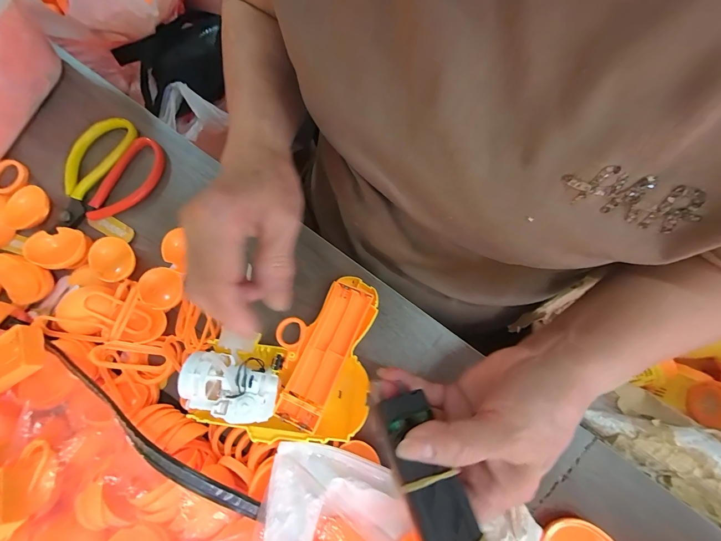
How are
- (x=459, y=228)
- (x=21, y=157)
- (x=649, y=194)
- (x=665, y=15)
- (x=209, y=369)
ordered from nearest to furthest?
(x=665, y=15), (x=649, y=194), (x=459, y=228), (x=209, y=369), (x=21, y=157)

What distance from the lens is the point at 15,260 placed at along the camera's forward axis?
0.270 m

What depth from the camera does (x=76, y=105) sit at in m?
0.329

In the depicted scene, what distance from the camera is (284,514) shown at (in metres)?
0.211

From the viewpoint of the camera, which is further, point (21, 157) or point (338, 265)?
point (21, 157)

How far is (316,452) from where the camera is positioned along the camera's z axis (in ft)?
0.757

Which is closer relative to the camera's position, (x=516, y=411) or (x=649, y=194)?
(x=649, y=194)

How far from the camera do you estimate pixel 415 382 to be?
0.691 ft

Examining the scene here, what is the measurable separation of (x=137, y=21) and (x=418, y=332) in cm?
61.4

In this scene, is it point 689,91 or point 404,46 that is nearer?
point 689,91

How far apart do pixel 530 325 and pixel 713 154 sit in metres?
0.202

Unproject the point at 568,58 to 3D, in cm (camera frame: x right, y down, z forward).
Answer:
(8.3, -8.4, 12.4)

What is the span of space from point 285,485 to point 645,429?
0.283 meters

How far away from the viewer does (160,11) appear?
0.503 m

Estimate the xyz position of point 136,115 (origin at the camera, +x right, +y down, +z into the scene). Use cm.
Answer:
(-22.6, -15.7, 31.5)

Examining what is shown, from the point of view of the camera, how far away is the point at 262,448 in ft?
0.755

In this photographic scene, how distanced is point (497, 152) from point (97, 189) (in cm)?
35.0

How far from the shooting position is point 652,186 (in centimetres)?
13.6

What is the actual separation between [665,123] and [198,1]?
81.5 centimetres

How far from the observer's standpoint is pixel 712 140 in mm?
119

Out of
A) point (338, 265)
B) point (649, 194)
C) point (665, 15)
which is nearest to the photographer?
point (665, 15)

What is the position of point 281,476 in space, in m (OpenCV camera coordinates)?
(-0.056, 0.145, 0.219)

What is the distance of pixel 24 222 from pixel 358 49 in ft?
1.134
